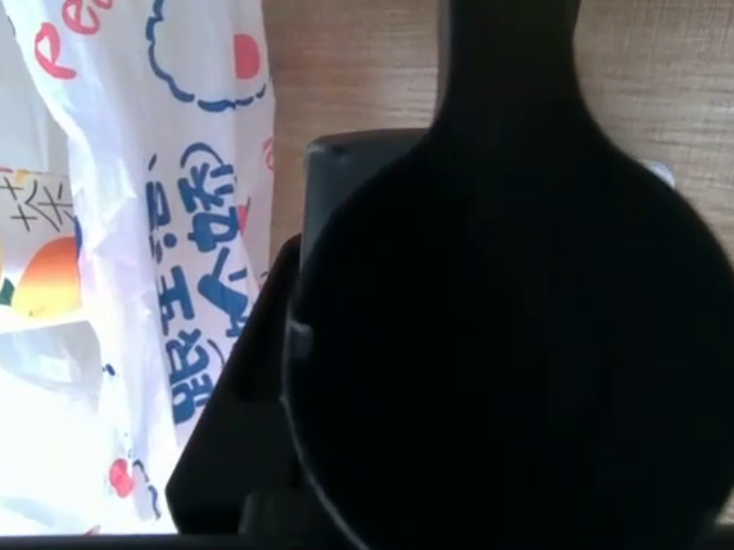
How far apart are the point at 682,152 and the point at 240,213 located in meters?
0.17

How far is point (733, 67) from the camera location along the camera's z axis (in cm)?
16.5

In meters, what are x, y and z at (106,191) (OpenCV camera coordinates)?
(-0.093, -0.030, 0.175)

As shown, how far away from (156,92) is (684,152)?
186 millimetres

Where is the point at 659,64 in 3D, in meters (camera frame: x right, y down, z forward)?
(0.100, -0.072, 0.174)

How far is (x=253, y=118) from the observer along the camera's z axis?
223 millimetres

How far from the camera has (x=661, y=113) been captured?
0.17 m

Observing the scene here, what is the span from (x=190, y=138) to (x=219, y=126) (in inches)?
0.64

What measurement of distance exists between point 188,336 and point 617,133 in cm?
17.9

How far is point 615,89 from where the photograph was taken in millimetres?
180

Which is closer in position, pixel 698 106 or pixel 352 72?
pixel 698 106

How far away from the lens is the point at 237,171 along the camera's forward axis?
0.706ft

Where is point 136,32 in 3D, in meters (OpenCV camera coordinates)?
(-0.082, -0.087, 0.175)

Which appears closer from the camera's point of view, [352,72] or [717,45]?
[717,45]

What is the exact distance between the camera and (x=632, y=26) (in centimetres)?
17.8

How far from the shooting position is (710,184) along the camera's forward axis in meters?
0.17

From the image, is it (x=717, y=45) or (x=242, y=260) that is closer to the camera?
(x=717, y=45)

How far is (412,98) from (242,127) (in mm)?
74

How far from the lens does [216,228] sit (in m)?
0.21

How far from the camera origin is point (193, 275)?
0.20 metres

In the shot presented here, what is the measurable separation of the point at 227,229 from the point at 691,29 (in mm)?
184
